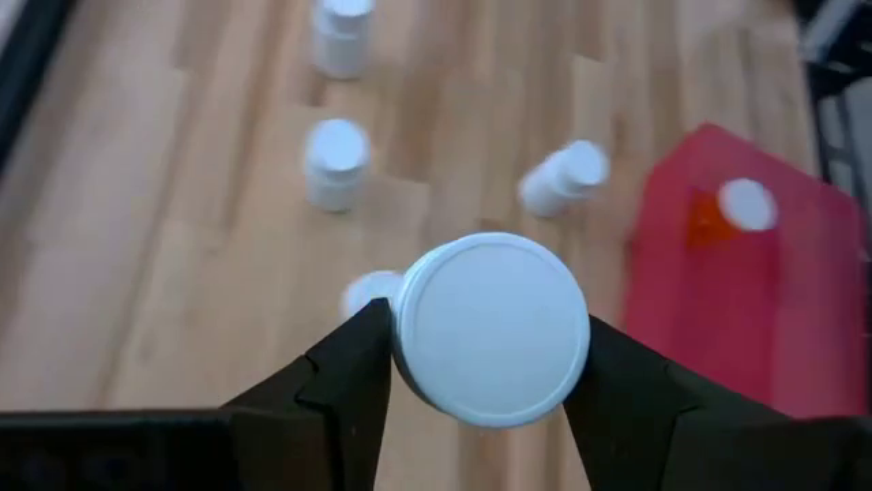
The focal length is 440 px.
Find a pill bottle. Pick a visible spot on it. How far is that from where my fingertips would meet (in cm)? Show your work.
Where the fingertips would meet: pixel (480, 327), depth: about 11.0 cm
Pill bottle: pixel (491, 328), depth: about 7.9 cm
Forward = object depth - fingertip depth = 7.9 - 11.0 = -3.1 cm
Right of the fingertips: about -0.1 cm
Down from the fingertips: about -0.5 cm
Total distance = sqrt(forward^2 + right^2 + down^2) = sqrt((-3.1)^2 + (-0.1)^2 + (-0.5)^2) = 3.1 cm
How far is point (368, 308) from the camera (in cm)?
10.1
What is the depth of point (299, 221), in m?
0.32
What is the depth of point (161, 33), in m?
0.33
